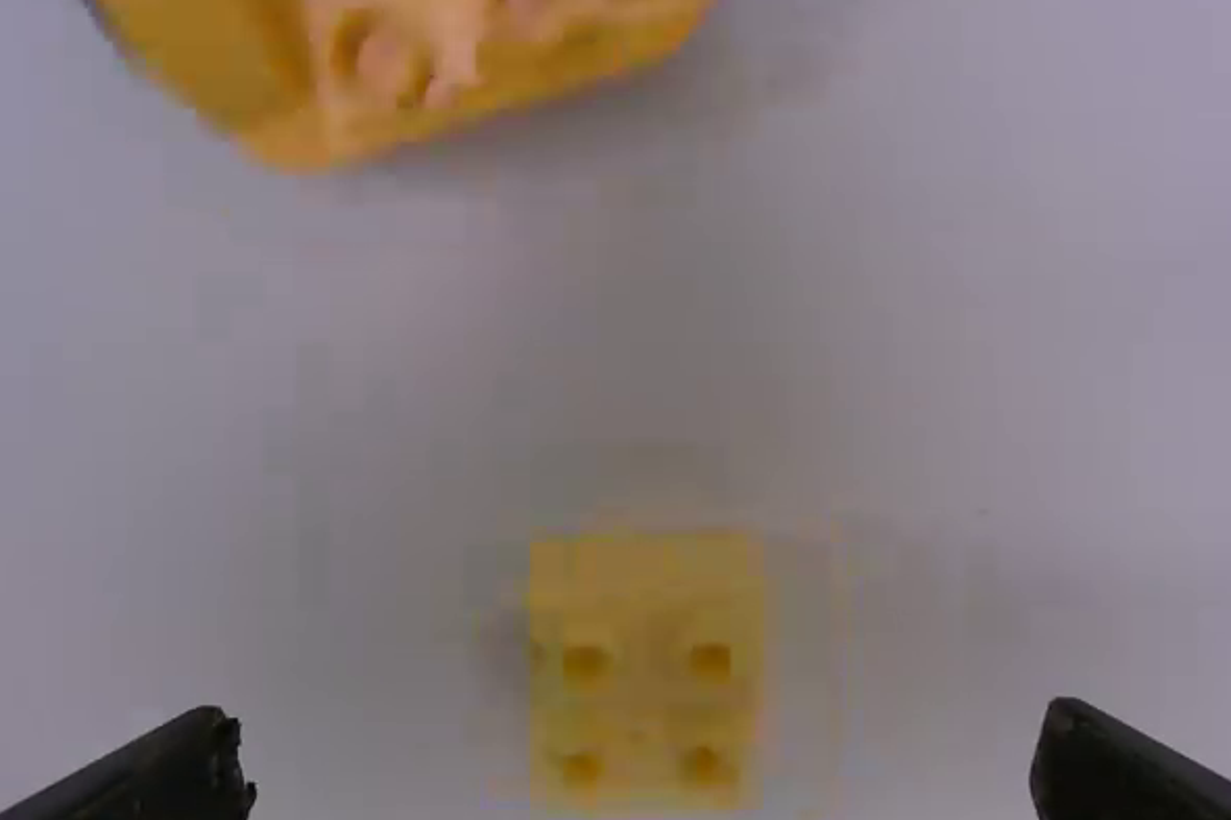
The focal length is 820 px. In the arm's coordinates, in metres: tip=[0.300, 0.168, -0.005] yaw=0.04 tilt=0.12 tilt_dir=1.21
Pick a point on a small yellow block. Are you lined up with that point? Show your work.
Small yellow block: pixel (645, 672)
Spot straight below the gripper: (634, 697)
Offset right in the picture ≈ 0.001 m
Offset up in the picture ≈ 0.004 m
Picture right, in the arm's axes = (cos(yaw), sin(yaw)) = (cos(0.04), sin(0.04)) = (0.999, 0.040)
Picture up, in the arm's axes = (-sin(yaw), cos(yaw)) = (-0.040, 0.999)
Move = offset right × picture right + offset up × picture up = 0.001 × (0.999, 0.040) + 0.004 × (-0.040, 0.999) = (0.001, 0.004) m
Goal = tip + move = (0.300, 0.168) + (0.001, 0.004) = (0.301, 0.172) m
Length of the move = √(0.001² + 0.004²) = 0.004 m
Lined up (within 0.02 m)? 0.004 < 0.02, so yes
